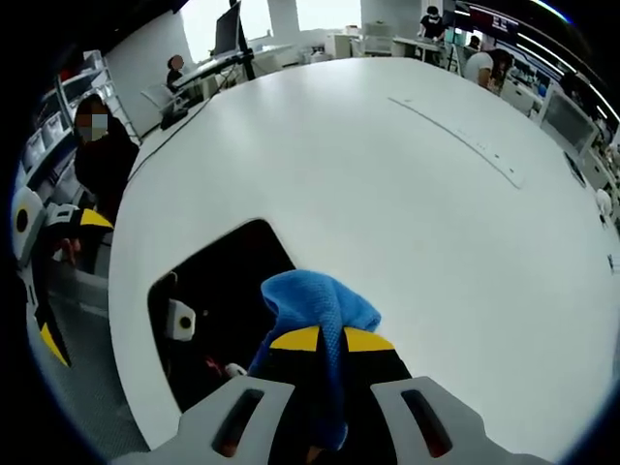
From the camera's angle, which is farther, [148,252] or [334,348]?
[148,252]

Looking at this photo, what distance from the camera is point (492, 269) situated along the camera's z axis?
13.9cm

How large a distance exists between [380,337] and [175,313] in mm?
171

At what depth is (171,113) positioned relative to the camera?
1.373ft

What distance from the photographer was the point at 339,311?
0.116 metres

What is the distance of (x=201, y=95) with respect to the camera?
1429 millimetres

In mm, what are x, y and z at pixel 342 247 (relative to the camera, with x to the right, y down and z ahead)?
(17, 9, 167)

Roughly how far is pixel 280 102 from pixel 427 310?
1.392 ft

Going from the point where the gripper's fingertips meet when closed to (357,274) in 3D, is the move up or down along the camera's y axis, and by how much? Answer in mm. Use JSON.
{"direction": "up", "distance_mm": 26}

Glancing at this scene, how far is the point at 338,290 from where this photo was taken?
0.128 m

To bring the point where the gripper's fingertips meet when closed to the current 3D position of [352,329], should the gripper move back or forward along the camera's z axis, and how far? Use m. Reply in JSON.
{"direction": "back", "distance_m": 0.025}

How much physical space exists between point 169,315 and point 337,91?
46.9cm

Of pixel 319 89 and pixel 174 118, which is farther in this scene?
pixel 174 118

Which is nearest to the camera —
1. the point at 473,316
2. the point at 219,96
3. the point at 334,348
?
the point at 334,348

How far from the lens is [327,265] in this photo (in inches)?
6.31

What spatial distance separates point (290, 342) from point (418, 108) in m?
0.404

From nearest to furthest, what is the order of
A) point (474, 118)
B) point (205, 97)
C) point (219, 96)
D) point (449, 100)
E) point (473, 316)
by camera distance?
1. point (473, 316)
2. point (474, 118)
3. point (449, 100)
4. point (219, 96)
5. point (205, 97)

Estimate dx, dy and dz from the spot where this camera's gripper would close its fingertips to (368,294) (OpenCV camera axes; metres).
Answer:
(0.023, -0.012, 0.017)

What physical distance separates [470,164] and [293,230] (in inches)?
9.72

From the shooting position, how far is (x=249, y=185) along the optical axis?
0.218 meters

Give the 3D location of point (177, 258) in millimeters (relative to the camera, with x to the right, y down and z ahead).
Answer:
(-152, 23, 177)

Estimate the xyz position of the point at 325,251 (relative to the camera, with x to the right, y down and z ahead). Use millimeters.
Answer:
(4, 12, 167)

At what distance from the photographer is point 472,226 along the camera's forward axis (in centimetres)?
16.4

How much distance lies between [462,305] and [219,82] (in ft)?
10.485

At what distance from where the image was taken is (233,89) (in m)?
0.483

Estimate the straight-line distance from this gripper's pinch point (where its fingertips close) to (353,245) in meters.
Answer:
0.064

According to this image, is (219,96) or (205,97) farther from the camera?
(205,97)
